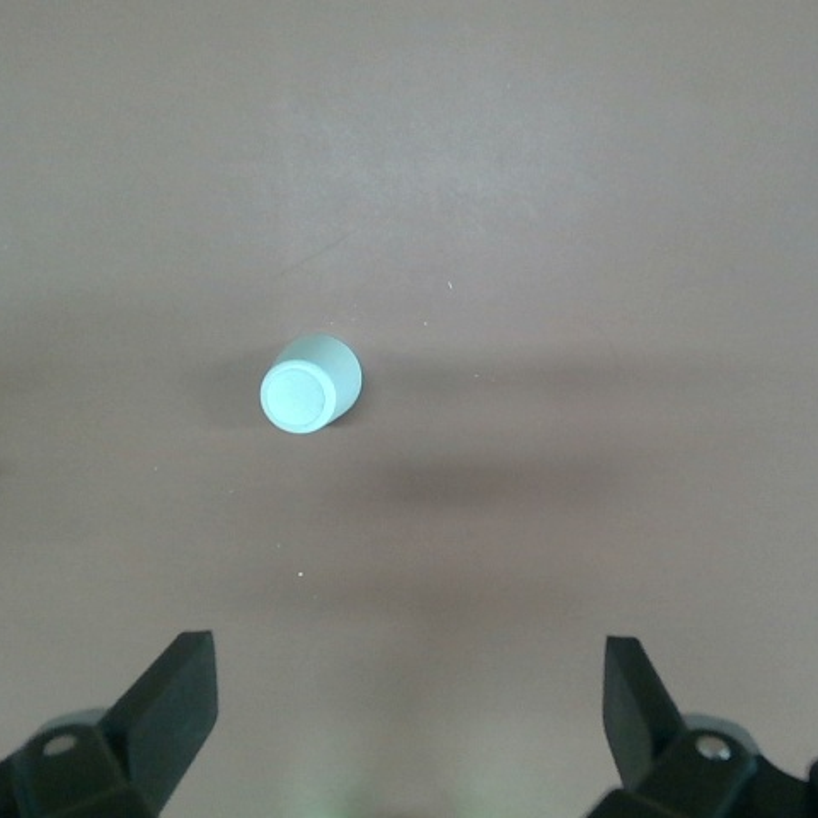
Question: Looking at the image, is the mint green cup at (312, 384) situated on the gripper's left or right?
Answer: I'd say left.

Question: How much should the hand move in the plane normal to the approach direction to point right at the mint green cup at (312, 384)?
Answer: It's 3.7 in to the left and 1.7 in up.

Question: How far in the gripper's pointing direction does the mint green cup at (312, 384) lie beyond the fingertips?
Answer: Roughly 12.9 in.

